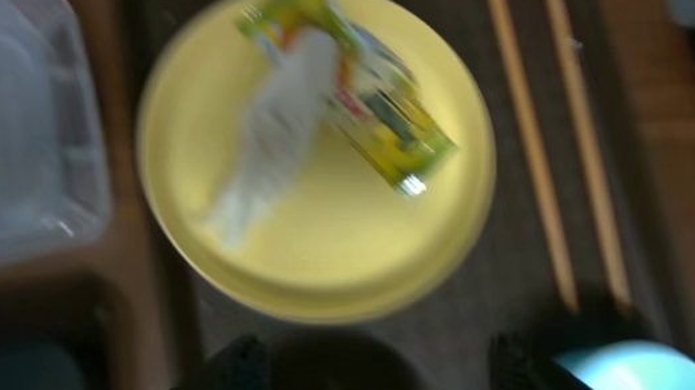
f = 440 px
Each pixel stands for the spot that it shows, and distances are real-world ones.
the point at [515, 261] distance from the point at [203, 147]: 0.191 m
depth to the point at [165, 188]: 0.226 m
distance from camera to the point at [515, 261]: 0.257 m
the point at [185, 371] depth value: 0.223 m
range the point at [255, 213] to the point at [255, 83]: 0.074 m
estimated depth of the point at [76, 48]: 0.240 m
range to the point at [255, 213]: 0.239 m
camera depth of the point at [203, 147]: 0.240 m
